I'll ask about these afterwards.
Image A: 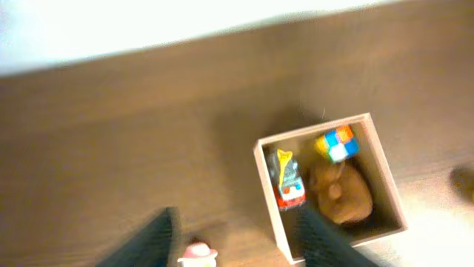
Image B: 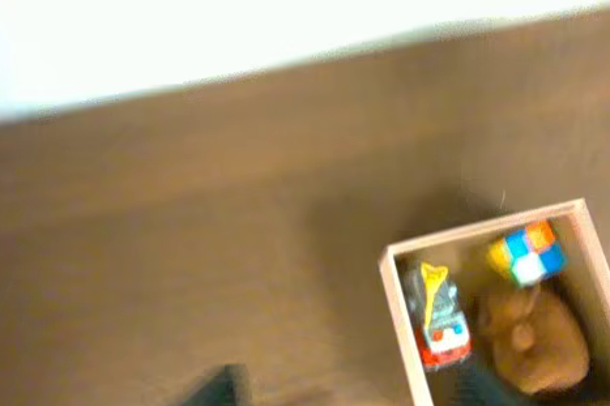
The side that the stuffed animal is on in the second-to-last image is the right.
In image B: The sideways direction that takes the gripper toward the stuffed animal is right.
